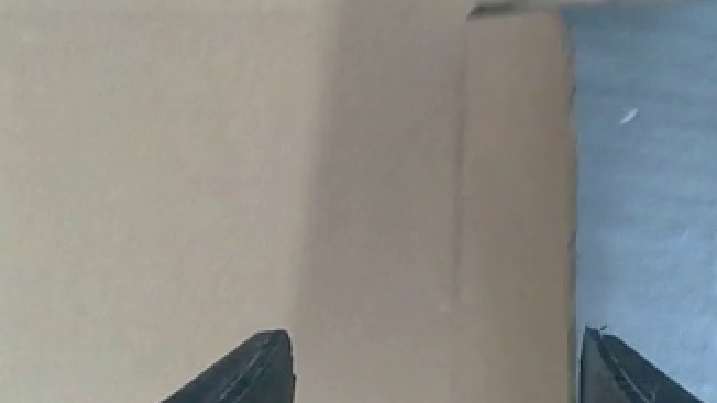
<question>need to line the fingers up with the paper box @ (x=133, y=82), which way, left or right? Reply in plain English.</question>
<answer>With respect to the fingers, the paper box @ (x=133, y=82) is located on the left.</answer>
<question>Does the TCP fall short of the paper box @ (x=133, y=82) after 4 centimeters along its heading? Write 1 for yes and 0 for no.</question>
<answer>1</answer>
